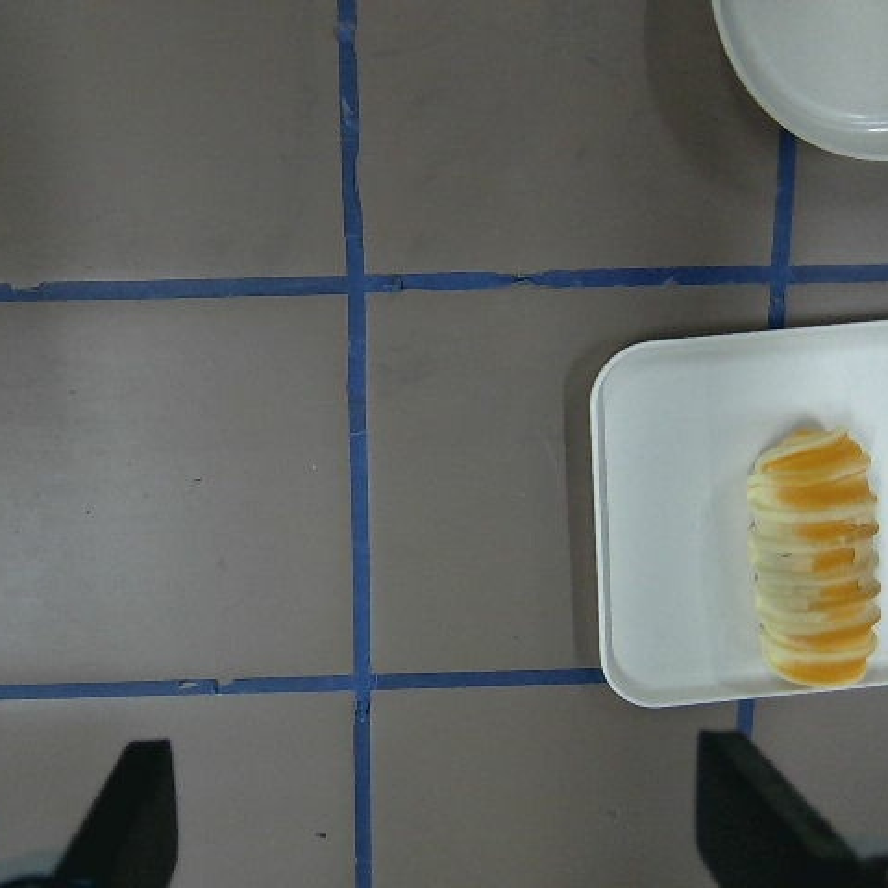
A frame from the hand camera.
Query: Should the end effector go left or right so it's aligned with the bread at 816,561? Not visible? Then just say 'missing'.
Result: Right
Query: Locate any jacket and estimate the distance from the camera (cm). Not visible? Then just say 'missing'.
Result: missing
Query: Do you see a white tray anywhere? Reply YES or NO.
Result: YES
